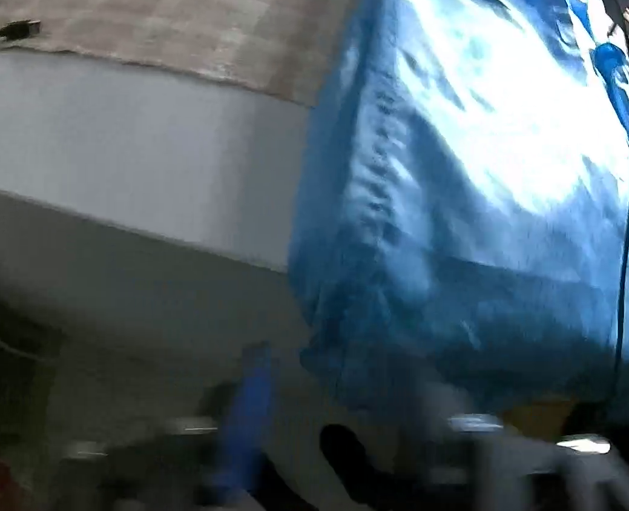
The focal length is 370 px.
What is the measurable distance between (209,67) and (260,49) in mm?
31

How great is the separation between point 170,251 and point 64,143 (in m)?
0.07

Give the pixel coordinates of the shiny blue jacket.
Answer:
(490, 183)

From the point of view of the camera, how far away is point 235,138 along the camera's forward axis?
157 mm

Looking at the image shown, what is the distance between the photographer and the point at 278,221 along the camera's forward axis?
0.485ft

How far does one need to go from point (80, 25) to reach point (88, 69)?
48mm

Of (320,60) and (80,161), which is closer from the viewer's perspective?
(80,161)

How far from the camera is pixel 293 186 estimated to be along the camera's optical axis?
6.10 inches

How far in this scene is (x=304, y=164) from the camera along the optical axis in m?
0.16

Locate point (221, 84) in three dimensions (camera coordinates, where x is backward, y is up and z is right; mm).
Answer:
(-165, 84, -46)

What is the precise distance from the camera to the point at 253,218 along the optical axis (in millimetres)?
145

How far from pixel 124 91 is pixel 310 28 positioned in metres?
0.12

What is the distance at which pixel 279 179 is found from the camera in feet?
0.51

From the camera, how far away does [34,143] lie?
0.13m

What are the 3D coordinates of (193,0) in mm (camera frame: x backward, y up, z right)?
(-184, 159, -78)

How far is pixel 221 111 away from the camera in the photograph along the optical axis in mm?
160
